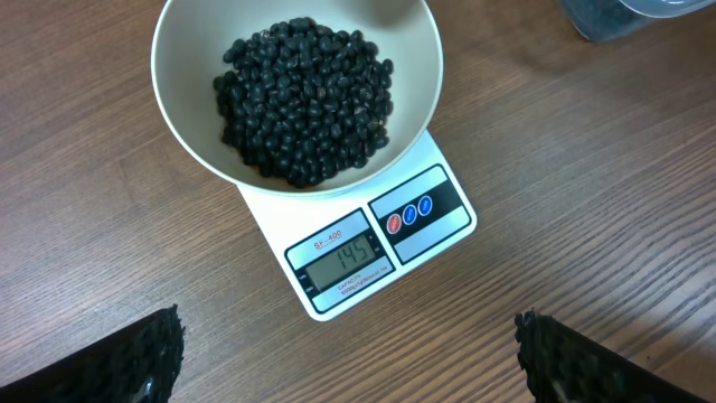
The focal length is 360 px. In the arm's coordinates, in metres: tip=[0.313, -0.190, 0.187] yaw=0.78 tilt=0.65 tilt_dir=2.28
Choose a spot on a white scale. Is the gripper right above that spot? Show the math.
White scale: pixel (351, 240)
Going straight down, the gripper lands at: (344, 292)
Gap right in the image ≈ 0.005 m
Gap up in the image ≈ 0.039 m
Image right, in the arm's axes = (cos(yaw), sin(yaw)) = (cos(0.78), sin(0.78)) = (0.711, 0.703)
Image up, in the arm's axes = (-sin(yaw), cos(yaw)) = (-0.703, 0.711)
Move = gap right × image right + gap up × image up = 0.005 × (0.711, 0.703) + 0.039 × (-0.703, 0.711) = (-0.024, 0.031) m
Goal = tip + move = (0.313, -0.190) + (-0.024, 0.031) = (0.289, -0.159) m
Length of the move = √((-0.024)² + 0.031²) = 0.039 m
Lined up (within 0.02 m)? 0.039 ≥ 0.02, so no
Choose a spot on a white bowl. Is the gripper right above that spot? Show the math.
White bowl: pixel (203, 24)
Going straight down, the gripper lands at: (344, 292)
Gap right in the image ≈ -0.096 m
Gap up in the image ≈ 0.173 m
Image right, in the arm's axes = (cos(yaw), sin(yaw)) = (cos(0.78), sin(0.78)) = (0.711, 0.703)
Image up, in the arm's axes = (-sin(yaw), cos(yaw)) = (-0.703, 0.711)
Move = gap right × image right + gap up × image up = -0.096 × (0.711, 0.703) + 0.173 × (-0.703, 0.711) = (-0.190, 0.056) m
Goal = tip + move = (0.313, -0.190) + (-0.190, 0.056) = (0.123, -0.134) m
Length of the move = √((-0.190)² + 0.056²) = 0.198 m
Lined up (within 0.02 m)? 0.198 ≥ 0.02, so no
